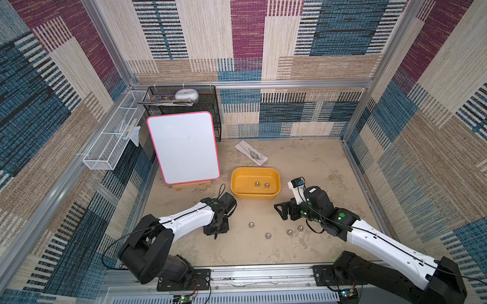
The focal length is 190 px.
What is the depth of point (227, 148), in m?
1.205
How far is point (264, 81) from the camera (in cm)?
96.8
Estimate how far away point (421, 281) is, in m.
0.417
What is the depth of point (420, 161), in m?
0.733
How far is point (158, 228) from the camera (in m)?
0.474
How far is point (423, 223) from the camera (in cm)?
72.3
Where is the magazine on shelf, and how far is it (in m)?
(163, 99), 0.931 m
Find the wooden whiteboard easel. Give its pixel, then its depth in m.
(179, 187), 0.991 m
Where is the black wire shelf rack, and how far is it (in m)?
(207, 92), 0.926 m
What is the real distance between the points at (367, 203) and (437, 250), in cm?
30.7
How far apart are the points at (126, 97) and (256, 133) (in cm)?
71.7
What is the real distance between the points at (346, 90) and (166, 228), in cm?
105.3
